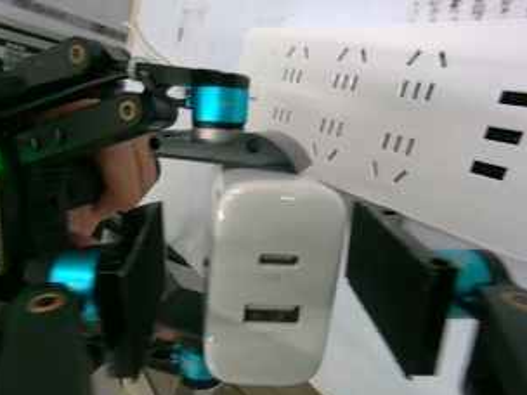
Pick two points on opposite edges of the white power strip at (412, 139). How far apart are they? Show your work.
Physical size ≈ 9.1 cm
Edge pixels: (412, 23), (412, 217)
Apparent size = 217 - 23 = 194 px
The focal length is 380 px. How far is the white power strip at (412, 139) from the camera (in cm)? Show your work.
Depth = focal length · physical size / apparent size = 380 · 9.1 / 194 = 17.8 cm
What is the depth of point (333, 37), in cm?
21.2
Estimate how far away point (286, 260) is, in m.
0.06
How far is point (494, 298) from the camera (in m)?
0.08
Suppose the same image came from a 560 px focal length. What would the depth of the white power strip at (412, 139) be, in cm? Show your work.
Depth = focal length · physical size / apparent size = 560 · 9.1 / 194 = 26.3 cm
